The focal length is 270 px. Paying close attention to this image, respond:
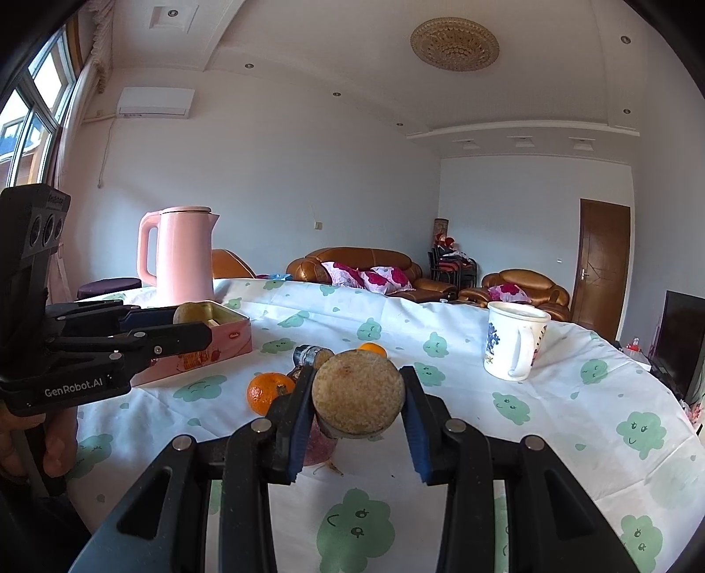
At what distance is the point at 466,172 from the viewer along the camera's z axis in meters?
4.12

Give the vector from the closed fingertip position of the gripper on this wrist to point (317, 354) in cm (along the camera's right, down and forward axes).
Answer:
(-4.4, 2.0, 16.7)

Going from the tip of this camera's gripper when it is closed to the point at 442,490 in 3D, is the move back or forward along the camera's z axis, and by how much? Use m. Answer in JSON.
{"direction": "forward", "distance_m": 0.021}

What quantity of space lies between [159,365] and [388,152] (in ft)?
13.59

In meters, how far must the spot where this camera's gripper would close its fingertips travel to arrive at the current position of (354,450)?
0.10

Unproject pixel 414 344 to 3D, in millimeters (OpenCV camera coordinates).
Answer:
(99, 70, 448)

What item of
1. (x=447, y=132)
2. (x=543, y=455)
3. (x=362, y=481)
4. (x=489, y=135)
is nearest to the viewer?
(x=543, y=455)

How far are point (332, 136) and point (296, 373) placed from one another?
3450 mm

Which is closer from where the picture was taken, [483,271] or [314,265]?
[314,265]

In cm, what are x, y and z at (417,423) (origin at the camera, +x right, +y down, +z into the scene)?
(2.1, 4.1, 8.4)

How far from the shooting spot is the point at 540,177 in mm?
3174

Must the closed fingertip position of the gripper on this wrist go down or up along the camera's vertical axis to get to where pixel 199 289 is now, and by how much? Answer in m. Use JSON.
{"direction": "up", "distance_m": 0.066}

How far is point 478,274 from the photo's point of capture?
13.438 feet

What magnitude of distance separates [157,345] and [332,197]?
10.919 feet

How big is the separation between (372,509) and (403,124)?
440.5cm

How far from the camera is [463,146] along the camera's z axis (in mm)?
3701

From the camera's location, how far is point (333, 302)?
541 millimetres

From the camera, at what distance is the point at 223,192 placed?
2306 millimetres

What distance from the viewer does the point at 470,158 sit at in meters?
4.01

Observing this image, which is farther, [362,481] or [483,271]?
[483,271]

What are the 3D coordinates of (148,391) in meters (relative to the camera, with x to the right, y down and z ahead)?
(-0.223, 0.094, 0.217)

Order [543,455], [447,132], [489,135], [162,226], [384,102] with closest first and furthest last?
[543,455] → [162,226] → [384,102] → [489,135] → [447,132]

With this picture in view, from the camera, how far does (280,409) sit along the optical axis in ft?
0.29

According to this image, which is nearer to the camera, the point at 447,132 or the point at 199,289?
the point at 199,289

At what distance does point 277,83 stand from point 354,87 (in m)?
0.93

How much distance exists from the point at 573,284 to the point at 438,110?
3.12 meters

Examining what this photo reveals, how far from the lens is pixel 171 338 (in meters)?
0.13
